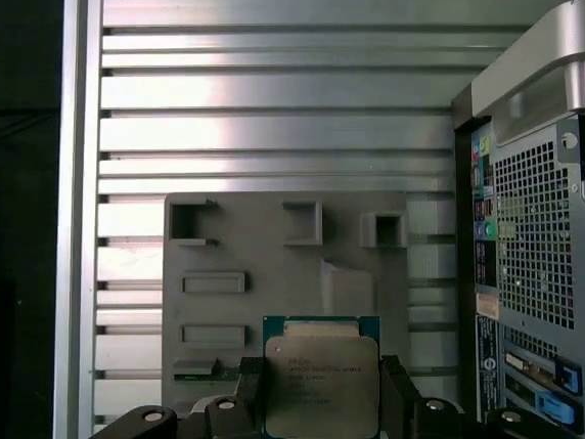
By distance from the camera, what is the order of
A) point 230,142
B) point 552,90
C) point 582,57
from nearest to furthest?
point 582,57, point 552,90, point 230,142

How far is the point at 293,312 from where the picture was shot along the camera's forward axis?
1.185 ft

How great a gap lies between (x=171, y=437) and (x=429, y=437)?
6.3cm

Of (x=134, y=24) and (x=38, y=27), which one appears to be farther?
(x=38, y=27)

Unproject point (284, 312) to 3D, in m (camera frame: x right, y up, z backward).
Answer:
(-0.007, -0.082, -0.362)

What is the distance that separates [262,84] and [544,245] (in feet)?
0.878

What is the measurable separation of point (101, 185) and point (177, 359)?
17.3 cm

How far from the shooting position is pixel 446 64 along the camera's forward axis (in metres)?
0.378

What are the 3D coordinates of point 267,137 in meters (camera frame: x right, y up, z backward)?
(-0.023, 0.076, -0.377)

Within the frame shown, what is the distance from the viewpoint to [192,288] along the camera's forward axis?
1.160 ft

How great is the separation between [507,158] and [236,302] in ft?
0.816

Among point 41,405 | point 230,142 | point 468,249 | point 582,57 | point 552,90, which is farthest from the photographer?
point 41,405

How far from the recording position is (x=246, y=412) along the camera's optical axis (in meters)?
0.106

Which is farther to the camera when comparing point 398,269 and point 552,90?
point 398,269

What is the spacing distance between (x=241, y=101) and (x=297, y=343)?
0.915 ft

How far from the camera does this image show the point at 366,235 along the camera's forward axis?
34.4 cm

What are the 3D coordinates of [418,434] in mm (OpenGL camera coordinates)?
(31, -52, -98)

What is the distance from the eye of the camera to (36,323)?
121.8cm

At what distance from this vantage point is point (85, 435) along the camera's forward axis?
0.363 m

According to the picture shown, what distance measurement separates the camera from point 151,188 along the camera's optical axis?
377 millimetres

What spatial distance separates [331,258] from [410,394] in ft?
0.793

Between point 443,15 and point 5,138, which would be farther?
point 5,138

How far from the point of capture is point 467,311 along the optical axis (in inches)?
13.76
